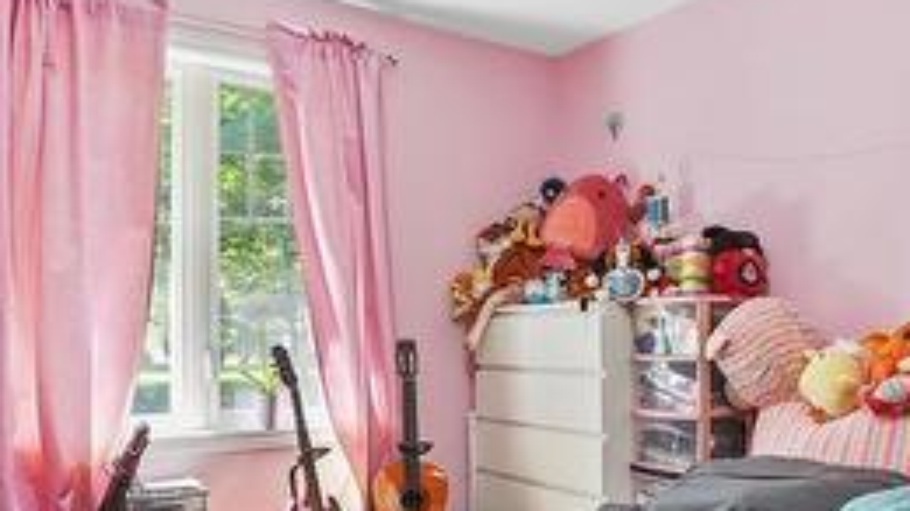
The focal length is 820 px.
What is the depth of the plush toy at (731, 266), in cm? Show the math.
Opposite edges: (735, 228), (735, 298)
Actual size ≈ 23.8 cm
Apparent size = 298 - 228 = 70 px
Distance from the camera = focal length × actual size / apparent size = 820 × 23.8 / 70 = 278.8 cm
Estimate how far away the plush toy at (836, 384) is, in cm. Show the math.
Opposite edges: (834, 342), (834, 419)
Actual size ≈ 21.8 cm
Apparent size = 419 - 342 = 77 px
Distance from the camera = focal length × actual size / apparent size = 820 × 21.8 / 77 = 232.2 cm
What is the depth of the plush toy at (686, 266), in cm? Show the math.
Opposite edges: (687, 233), (687, 294)
Actual size ≈ 20.4 cm
Apparent size = 294 - 233 = 61 px
Distance from the camera = focal length × actual size / apparent size = 820 × 20.4 / 61 = 274.2 cm
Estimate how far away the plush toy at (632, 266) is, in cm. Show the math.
Opposite edges: (632, 239), (632, 302)
Actual size ≈ 22.5 cm
Apparent size = 302 - 239 = 63 px
Distance from the camera = focal length × actual size / apparent size = 820 × 22.5 / 63 = 292.9 cm
